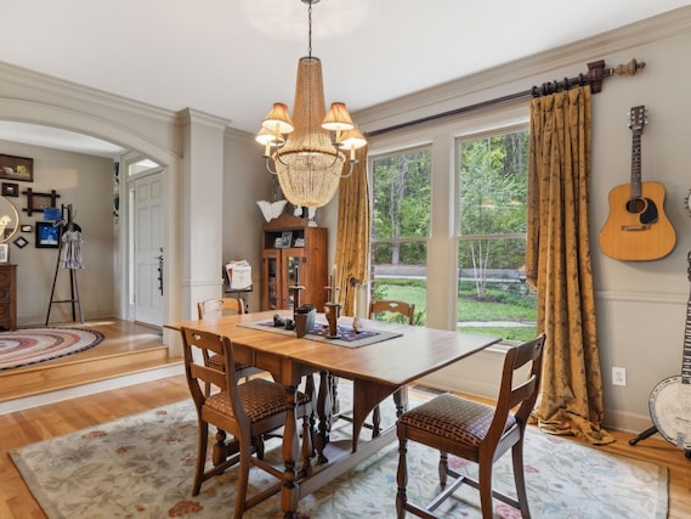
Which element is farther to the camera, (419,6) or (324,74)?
(324,74)

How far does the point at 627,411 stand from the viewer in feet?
9.24

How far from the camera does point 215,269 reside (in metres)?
4.40

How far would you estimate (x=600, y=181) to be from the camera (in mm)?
2881

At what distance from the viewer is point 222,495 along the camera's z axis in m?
1.99

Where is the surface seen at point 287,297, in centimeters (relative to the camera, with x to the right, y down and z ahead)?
(-68, 44, 454)

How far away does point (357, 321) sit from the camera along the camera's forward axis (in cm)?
239

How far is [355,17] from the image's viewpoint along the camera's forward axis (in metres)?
2.52

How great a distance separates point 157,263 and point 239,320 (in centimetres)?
328

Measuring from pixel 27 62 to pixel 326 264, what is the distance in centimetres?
319

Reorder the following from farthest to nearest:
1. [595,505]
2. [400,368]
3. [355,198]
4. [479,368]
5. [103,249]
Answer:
1. [103,249]
2. [355,198]
3. [479,368]
4. [595,505]
5. [400,368]

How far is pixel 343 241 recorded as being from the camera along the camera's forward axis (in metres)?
4.25

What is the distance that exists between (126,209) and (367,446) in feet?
17.5

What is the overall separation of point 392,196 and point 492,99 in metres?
1.29

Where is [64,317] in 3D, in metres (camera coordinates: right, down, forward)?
(-4.19, 0.87, 5.71)

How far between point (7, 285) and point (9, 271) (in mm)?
166

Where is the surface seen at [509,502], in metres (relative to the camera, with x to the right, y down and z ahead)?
(0.74, 1.10, 1.81)

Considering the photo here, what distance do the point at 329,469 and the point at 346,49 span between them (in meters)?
2.78

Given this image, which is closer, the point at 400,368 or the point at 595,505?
the point at 400,368

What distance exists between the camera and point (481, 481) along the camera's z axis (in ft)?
5.15

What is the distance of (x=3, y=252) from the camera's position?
5066mm

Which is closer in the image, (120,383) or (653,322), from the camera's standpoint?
(653,322)

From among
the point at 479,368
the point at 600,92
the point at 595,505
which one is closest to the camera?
the point at 595,505
